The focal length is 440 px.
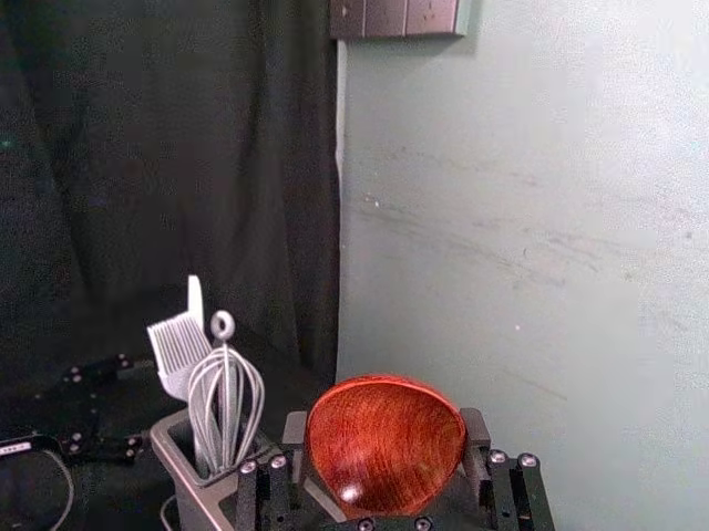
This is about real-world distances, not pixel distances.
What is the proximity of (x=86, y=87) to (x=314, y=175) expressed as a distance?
405mm

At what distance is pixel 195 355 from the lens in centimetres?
28.2

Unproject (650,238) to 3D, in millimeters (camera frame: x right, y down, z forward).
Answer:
(389, -37, 566)

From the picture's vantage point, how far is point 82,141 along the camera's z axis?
677 mm

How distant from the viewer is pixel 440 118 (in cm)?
73.1

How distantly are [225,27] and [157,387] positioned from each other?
0.59 metres

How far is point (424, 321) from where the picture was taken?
862 mm

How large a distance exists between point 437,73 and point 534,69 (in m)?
0.16

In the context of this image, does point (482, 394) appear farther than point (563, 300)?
Yes

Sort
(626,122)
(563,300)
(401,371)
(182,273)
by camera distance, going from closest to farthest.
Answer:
1. (626,122)
2. (563,300)
3. (182,273)
4. (401,371)

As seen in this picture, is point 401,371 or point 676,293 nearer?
point 676,293

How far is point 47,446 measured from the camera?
1.192 ft

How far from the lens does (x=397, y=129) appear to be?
0.80 m

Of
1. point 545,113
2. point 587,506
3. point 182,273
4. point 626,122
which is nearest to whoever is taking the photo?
point 626,122

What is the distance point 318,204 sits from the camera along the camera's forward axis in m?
0.90

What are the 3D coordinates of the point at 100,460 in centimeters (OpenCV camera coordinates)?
(-21.5, 16.6, 36.7)

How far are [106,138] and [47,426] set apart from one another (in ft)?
1.63

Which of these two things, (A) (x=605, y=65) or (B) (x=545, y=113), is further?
(B) (x=545, y=113)

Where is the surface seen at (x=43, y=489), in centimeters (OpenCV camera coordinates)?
(-31.1, 22.4, 43.3)

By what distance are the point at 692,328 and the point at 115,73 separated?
35.32 inches

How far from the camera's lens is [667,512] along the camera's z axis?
0.64 meters

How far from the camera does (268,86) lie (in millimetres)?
798

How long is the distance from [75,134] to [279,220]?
0.38 meters
